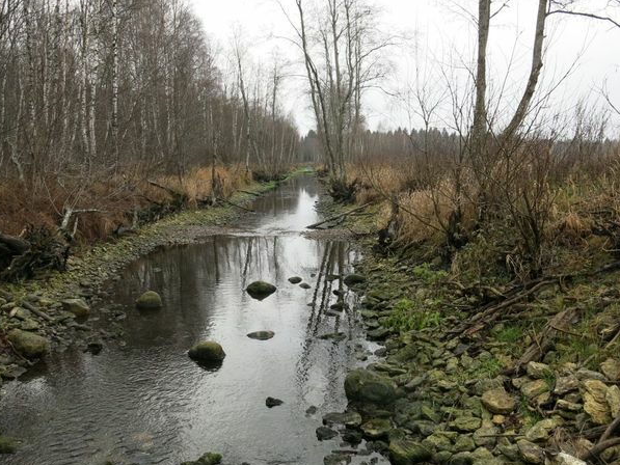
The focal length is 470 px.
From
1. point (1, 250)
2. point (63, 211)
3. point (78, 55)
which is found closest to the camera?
point (1, 250)

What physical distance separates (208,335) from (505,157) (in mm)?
4808

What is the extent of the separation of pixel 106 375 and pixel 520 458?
4444mm

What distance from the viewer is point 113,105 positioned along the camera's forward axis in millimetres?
14135

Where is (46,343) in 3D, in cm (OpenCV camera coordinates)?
(-341, 143, 602)

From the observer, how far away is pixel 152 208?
596 inches

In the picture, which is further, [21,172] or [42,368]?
[21,172]

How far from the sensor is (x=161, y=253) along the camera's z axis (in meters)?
12.3

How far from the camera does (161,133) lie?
820 inches

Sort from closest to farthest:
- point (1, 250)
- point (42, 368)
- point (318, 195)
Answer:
point (42, 368), point (1, 250), point (318, 195)

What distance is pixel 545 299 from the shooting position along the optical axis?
5511mm

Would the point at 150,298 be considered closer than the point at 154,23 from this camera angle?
Yes

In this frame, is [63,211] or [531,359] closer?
[531,359]

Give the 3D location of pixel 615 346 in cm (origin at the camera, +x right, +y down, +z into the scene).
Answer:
(270, 101, 420)

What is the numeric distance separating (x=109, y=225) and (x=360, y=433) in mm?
9501

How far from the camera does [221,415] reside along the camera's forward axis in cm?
476

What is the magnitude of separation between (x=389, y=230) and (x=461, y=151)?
142 inches

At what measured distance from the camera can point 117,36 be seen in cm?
1486

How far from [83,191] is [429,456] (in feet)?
31.3

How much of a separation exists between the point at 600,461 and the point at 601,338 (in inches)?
60.4

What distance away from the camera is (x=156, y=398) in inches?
199

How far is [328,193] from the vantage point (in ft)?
87.2

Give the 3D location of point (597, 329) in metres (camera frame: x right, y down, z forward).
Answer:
(2.78, 0.94, 4.57)
